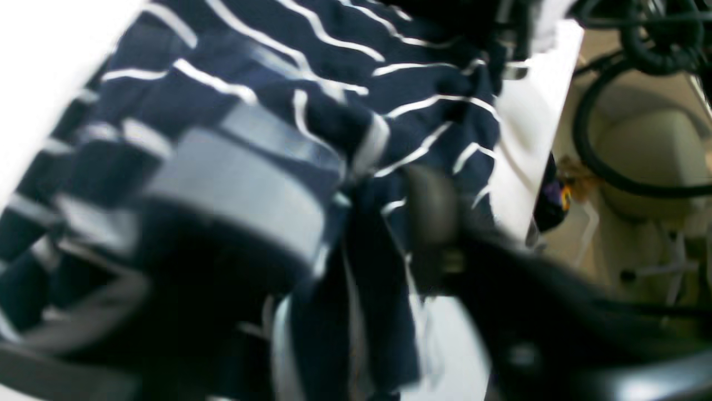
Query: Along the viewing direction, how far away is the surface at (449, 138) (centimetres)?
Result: 19.2 centimetres
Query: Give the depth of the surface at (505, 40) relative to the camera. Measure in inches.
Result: 7.7 inches
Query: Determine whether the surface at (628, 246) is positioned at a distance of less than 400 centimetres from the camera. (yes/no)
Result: yes
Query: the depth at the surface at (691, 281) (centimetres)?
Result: 185.3 centimetres
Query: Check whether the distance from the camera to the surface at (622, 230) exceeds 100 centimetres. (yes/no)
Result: yes
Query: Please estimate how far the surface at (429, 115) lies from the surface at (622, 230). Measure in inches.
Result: 82.0 inches
